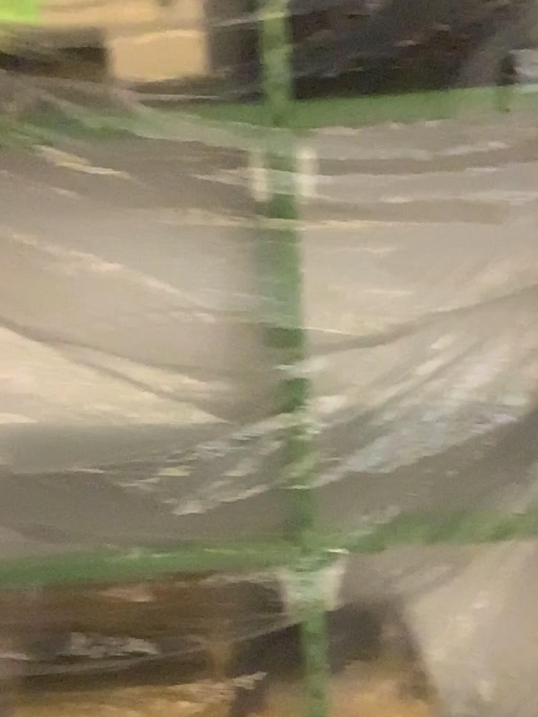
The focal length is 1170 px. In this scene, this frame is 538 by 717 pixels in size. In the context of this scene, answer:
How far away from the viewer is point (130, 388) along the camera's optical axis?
170cm

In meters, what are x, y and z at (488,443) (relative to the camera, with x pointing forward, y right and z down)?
(1.79, 0.34, 0.13)

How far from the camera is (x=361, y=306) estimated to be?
162 cm

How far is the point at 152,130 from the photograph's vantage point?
1623 mm

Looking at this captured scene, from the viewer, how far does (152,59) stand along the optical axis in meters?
1.64

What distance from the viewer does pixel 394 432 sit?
5.80 feet

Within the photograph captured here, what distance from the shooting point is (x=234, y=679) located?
5.90 ft

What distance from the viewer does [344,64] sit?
66.6 inches

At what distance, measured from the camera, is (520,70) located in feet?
5.52

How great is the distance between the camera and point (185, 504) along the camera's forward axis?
1.71 meters

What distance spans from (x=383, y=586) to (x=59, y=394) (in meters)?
0.58

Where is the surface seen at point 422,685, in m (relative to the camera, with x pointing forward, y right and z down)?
(1.76, 0.23, 0.50)

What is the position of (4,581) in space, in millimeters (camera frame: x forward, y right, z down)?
(1773, -404, 340)
